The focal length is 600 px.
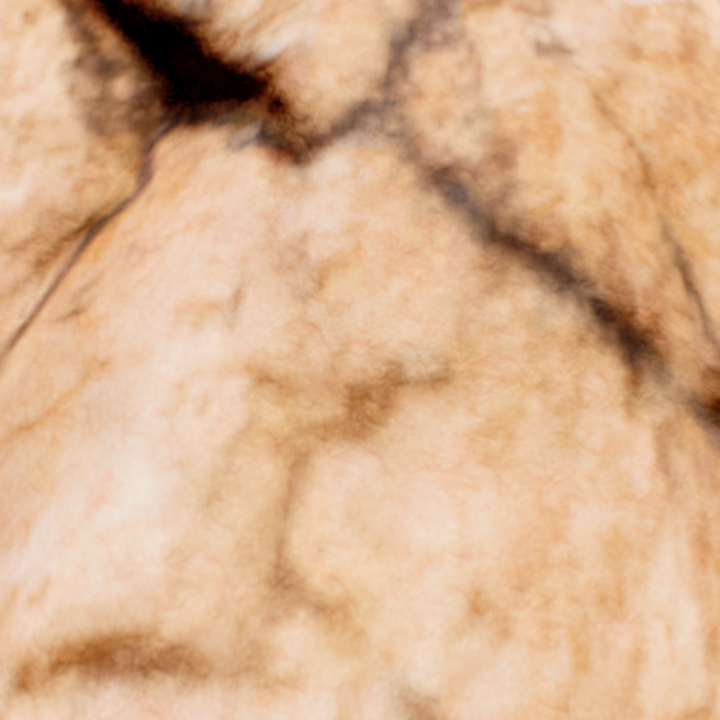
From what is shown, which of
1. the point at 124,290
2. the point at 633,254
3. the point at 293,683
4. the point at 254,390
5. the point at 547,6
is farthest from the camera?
the point at 547,6

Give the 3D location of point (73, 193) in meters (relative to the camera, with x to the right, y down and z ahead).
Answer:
(-1.47, -0.86, 3.05)

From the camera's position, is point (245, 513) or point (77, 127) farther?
point (77, 127)

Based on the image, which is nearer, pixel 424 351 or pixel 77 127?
pixel 424 351

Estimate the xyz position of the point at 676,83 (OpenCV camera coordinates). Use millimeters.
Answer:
(1675, -1470, 3186)

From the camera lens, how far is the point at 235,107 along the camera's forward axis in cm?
280

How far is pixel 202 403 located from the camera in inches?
82.3

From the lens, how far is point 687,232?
2884mm

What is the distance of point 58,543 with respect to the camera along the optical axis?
6.38 feet

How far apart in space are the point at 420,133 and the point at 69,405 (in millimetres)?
1869

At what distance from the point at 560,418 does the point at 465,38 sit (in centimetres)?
194

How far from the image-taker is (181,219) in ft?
8.36

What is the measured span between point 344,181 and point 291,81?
1.94 ft

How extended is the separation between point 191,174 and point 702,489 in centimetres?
254

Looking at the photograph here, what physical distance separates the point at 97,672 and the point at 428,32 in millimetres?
2987

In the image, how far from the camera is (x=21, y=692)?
1717mm

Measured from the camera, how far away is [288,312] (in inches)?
89.0

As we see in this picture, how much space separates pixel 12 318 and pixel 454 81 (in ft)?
7.88

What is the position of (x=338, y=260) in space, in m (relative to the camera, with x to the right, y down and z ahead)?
(-0.09, -0.40, 2.37)

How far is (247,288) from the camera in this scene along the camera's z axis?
2281 mm

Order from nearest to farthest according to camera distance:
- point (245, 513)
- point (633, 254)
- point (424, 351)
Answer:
point (245, 513), point (424, 351), point (633, 254)

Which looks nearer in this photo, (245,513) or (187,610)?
(187,610)

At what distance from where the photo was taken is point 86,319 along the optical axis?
2.53m
